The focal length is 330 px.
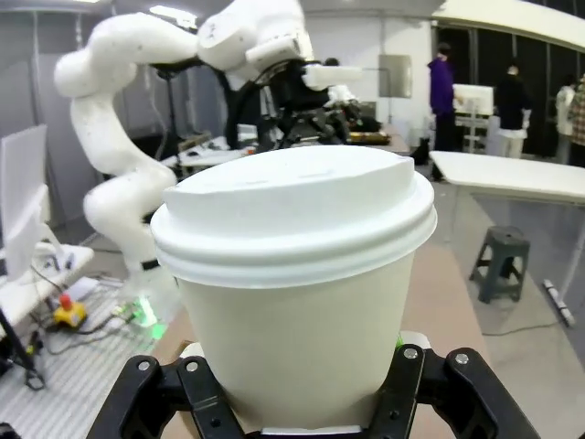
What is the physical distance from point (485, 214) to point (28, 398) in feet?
12.270

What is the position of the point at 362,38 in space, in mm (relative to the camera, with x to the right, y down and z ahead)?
(1289, -3496, 5393)

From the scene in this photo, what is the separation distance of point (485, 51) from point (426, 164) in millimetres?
2795

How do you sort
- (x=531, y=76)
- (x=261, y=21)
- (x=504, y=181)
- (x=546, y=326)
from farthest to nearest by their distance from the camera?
1. (x=531, y=76)
2. (x=546, y=326)
3. (x=504, y=181)
4. (x=261, y=21)

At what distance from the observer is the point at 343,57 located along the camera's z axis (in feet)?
18.352

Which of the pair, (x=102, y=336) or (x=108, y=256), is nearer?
(x=102, y=336)

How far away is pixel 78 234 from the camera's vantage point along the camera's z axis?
121.19 inches

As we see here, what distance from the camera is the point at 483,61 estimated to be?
4.998 metres

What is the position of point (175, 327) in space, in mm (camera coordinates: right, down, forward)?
(-230, 197, 609)

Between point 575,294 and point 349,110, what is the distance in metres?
2.081

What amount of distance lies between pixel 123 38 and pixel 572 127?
16.489ft

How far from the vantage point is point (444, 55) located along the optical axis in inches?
136.73

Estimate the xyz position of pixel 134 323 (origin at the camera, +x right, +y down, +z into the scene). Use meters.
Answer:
(-0.423, 0.256, 0.800)

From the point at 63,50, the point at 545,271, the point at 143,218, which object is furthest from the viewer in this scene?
the point at 63,50

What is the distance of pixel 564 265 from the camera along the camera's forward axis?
2.076 m

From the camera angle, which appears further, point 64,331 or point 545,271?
point 545,271

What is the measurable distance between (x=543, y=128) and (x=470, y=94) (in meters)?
2.953

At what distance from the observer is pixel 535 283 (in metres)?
1.933

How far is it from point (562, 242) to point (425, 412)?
3107mm

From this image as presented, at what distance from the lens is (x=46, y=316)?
808 mm

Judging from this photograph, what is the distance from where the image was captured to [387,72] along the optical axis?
557.1 centimetres

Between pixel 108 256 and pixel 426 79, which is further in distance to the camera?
pixel 426 79

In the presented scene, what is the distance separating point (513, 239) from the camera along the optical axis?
1750 mm
